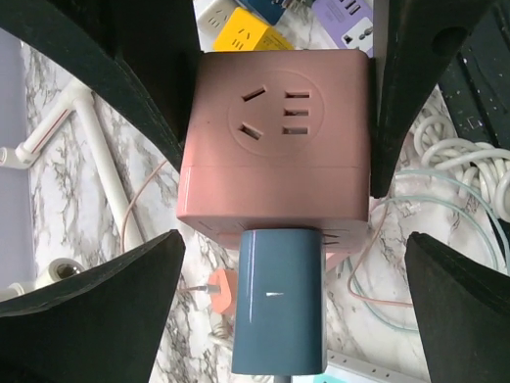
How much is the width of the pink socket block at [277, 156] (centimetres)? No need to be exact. 6
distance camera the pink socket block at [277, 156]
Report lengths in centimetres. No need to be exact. 12
